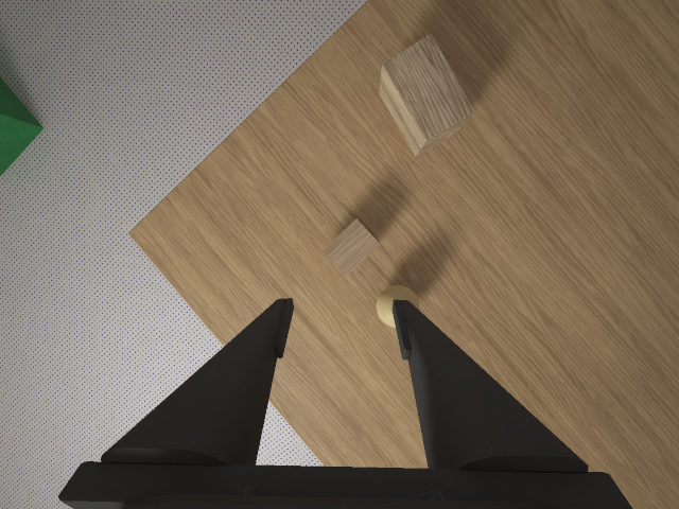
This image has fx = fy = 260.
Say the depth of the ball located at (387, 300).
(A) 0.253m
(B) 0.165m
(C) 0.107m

A

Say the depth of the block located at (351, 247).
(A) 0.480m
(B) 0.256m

B

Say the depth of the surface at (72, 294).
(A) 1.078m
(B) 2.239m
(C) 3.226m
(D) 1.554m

A

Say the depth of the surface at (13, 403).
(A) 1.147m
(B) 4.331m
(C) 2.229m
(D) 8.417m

A

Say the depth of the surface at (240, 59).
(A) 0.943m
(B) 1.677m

A

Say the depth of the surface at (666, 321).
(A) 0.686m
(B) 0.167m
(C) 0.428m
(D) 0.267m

D

